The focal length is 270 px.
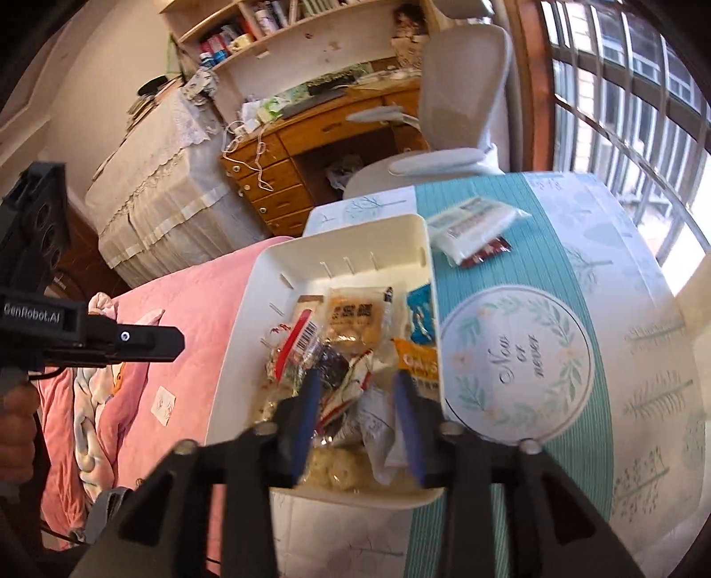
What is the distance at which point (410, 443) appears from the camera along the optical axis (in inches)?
3.13

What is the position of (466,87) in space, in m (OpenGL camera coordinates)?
(0.300, 0.601, -0.523)

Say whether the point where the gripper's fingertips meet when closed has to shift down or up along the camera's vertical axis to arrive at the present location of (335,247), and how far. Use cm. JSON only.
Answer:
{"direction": "up", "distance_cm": 11.9}

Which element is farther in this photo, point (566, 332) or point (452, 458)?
point (566, 332)

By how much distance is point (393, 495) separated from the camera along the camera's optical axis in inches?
7.73

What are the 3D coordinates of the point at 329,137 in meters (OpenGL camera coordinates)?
(-0.122, 0.740, -1.027)

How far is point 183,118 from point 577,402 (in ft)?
5.657

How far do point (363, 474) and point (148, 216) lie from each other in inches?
70.05

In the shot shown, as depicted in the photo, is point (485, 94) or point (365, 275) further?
point (485, 94)

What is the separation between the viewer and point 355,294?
0.334 m

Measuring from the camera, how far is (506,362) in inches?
10.58

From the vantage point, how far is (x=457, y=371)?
28.5 cm

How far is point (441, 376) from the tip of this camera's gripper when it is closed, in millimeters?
102

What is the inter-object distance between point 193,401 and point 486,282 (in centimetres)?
67.5

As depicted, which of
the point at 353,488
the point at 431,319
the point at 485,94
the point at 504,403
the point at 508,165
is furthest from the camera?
the point at 508,165

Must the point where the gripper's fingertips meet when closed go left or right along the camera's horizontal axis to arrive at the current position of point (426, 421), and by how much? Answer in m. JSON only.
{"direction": "right", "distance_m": 0.022}

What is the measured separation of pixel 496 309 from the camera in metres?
0.307

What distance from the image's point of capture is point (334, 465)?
0.716ft

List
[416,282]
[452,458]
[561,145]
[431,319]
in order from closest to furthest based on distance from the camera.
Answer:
[452,458]
[431,319]
[416,282]
[561,145]

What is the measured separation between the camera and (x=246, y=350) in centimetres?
33.0

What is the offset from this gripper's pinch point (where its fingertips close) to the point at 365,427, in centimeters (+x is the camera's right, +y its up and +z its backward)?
(0.6, -6.8, -9.0)

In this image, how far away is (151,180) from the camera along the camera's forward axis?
1117mm

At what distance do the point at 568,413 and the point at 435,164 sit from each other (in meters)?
0.509

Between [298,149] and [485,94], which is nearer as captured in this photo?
[485,94]

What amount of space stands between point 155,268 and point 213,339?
4.803 feet

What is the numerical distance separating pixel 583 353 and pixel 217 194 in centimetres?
156.5

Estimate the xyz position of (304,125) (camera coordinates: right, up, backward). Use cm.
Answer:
(-23.0, 78.3, -97.6)
